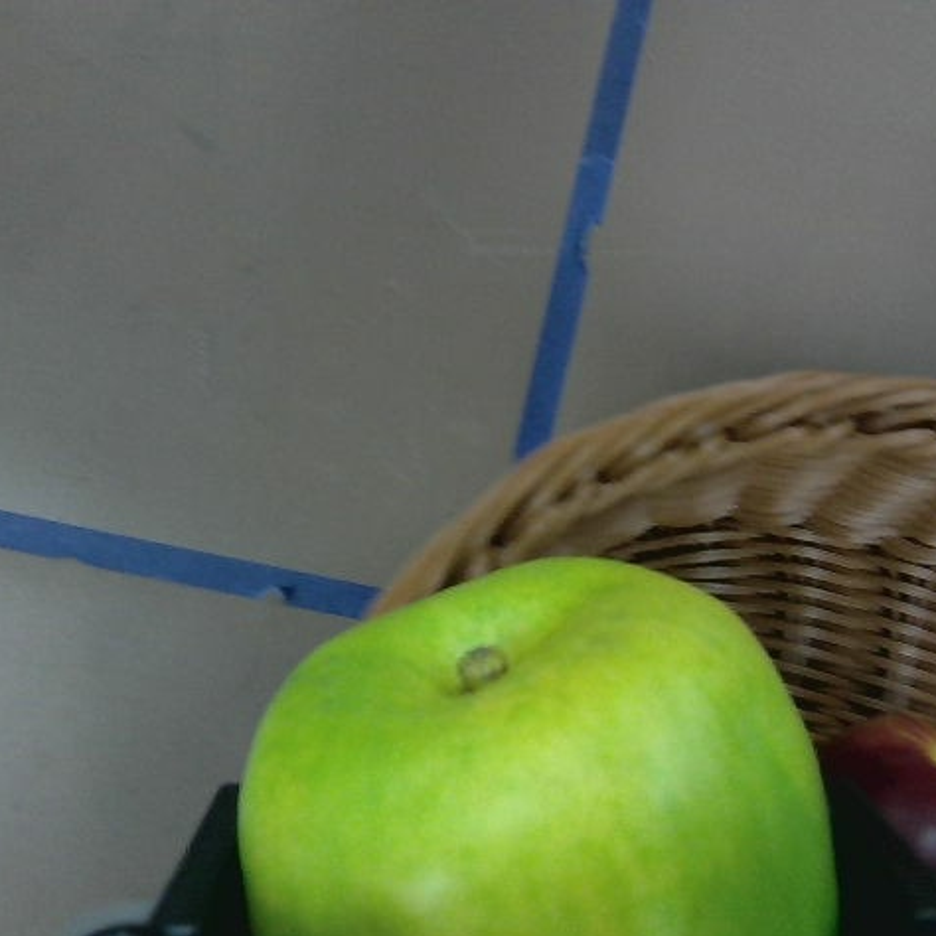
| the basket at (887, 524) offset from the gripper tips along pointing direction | 8.3 cm |
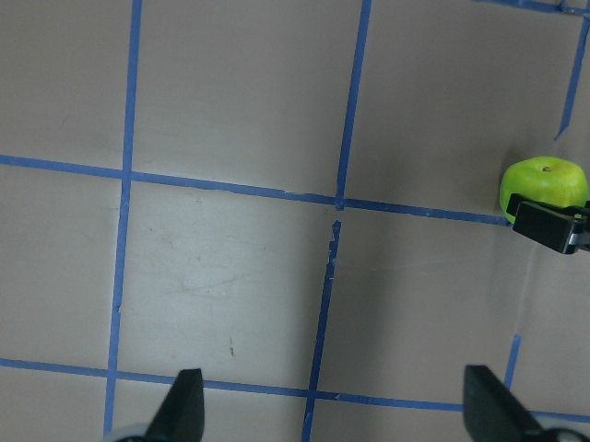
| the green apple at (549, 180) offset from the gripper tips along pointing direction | 27.4 cm |
